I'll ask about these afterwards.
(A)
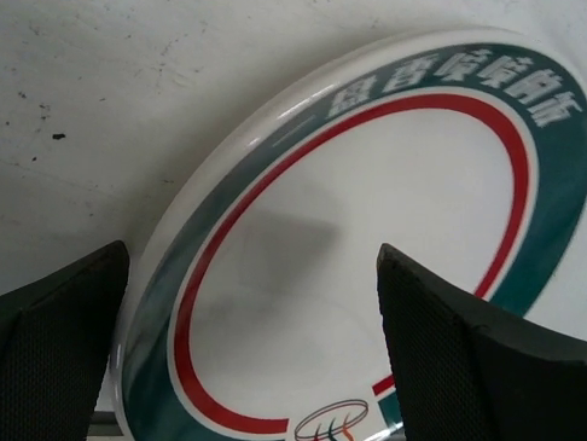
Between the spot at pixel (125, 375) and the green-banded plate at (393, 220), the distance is 11.2 centimetres.
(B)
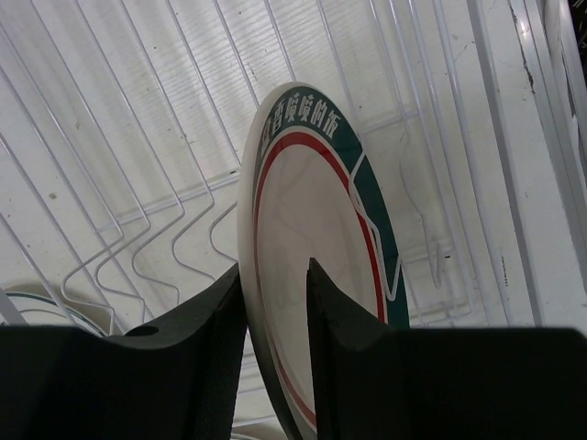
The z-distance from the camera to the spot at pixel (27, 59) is 28.0 centimetres.
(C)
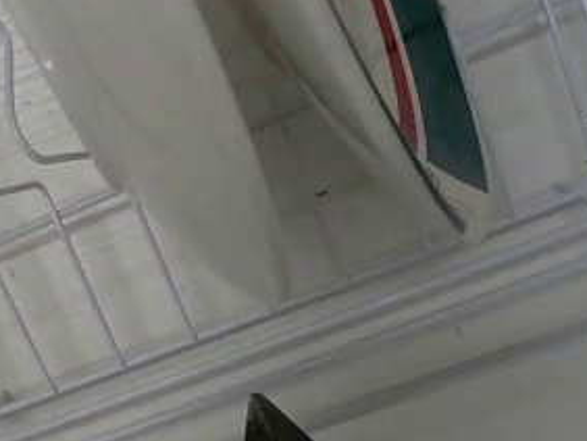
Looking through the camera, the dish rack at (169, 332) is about 32.3 centimetres away.
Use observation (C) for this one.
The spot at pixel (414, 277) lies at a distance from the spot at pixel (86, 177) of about 13.2 centimetres.
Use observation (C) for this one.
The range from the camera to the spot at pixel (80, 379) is 32.5 centimetres.
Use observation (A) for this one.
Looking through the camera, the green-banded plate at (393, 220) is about 19.0 centimetres away.
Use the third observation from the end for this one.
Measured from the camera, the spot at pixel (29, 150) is 11.7 centimetres away.
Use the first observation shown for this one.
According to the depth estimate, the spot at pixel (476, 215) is 20.9 centimetres from the camera.
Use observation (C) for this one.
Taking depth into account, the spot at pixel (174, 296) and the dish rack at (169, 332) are 1.5 centimetres apart.
